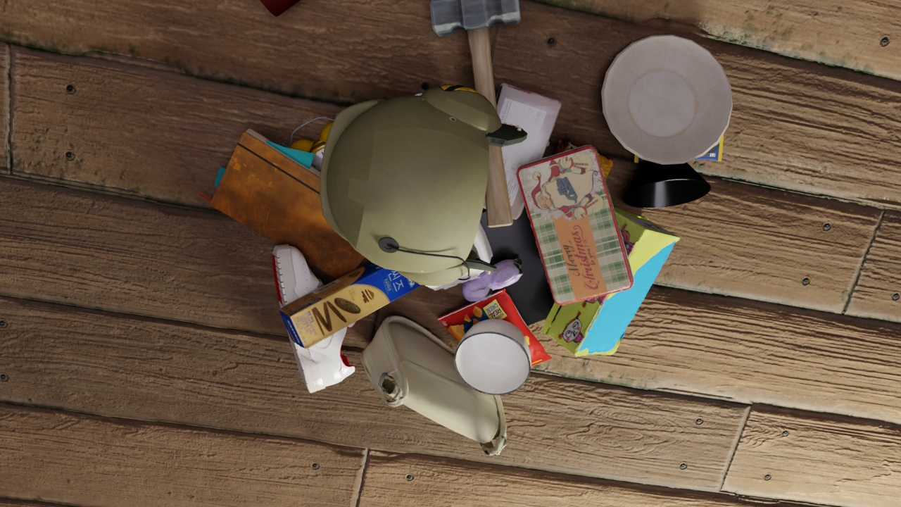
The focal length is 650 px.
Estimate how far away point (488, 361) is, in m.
0.951
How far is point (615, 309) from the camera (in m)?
0.943
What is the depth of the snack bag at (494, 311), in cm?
103.6
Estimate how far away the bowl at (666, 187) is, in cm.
96.2
